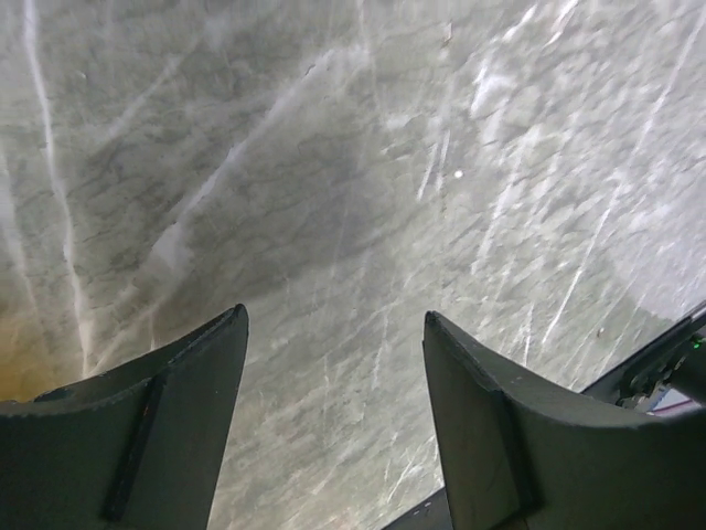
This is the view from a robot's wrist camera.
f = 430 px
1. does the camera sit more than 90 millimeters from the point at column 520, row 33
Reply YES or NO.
YES.
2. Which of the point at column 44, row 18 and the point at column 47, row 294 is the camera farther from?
point at column 47, row 294
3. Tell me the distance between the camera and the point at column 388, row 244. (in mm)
185
